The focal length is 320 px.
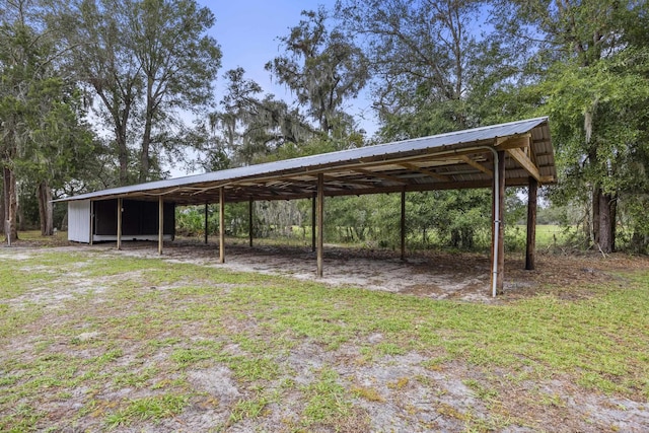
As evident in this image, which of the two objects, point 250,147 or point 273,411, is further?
point 250,147

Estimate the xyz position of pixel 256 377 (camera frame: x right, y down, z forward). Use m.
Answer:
(-0.47, 1.11, 2.19)

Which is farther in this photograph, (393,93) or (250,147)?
(250,147)

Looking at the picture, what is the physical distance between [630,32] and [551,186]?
427 cm

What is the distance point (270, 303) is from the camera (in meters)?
4.09

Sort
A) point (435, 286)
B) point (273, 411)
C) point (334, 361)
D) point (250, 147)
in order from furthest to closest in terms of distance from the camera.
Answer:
point (250, 147), point (435, 286), point (334, 361), point (273, 411)

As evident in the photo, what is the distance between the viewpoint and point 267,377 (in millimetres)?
2191

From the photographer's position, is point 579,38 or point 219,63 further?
point 219,63

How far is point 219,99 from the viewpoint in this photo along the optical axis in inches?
749

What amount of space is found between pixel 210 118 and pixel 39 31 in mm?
7444

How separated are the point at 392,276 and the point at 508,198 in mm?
6008

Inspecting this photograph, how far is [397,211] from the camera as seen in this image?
10812 millimetres

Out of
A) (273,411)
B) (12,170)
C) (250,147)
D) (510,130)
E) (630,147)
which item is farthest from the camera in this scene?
(250,147)

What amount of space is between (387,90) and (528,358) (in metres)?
12.2

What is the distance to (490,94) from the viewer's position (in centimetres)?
1041

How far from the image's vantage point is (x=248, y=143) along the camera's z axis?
17.6 m

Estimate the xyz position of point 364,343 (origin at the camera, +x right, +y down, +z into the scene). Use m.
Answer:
(0.35, 1.11, 2.80)

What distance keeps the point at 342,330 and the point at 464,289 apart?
276 cm

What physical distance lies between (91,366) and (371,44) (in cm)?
1369

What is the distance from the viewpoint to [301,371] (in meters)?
2.29

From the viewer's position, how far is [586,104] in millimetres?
7516

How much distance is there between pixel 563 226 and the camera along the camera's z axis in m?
10.2

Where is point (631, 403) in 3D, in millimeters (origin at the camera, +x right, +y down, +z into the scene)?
(1852, 1127, 1930)
